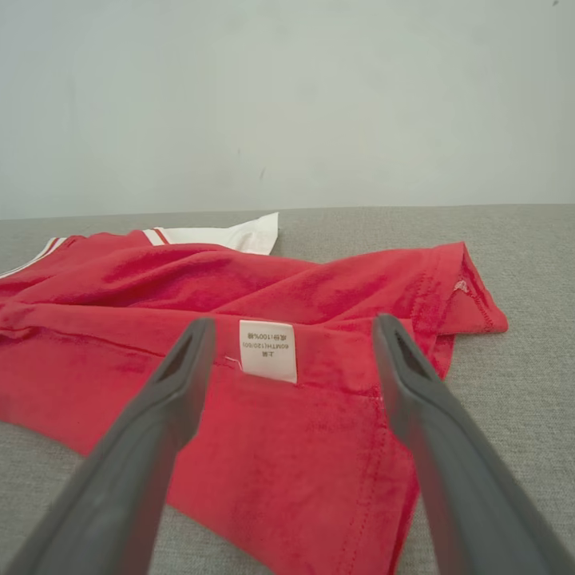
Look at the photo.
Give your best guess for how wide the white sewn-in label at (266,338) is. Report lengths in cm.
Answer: A grasp on the white sewn-in label at (266,338) requires a jaw opening of about 2.6 centimeters.
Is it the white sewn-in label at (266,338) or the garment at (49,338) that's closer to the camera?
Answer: For the white sewn-in label at (266,338) versus the garment at (49,338), closer to the camera is the white sewn-in label.
